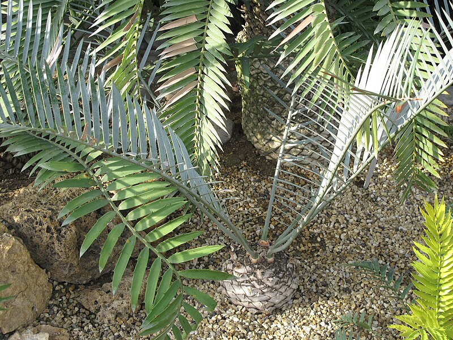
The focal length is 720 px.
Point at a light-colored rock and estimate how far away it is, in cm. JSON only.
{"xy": [110, 300], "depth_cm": 207.7}
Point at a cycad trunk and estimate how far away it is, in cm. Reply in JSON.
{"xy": [260, 281], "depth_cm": 205.4}
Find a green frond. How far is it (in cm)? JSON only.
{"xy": [418, 153], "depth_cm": 218.2}
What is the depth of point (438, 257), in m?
1.605
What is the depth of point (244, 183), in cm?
244.0
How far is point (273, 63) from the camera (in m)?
2.350
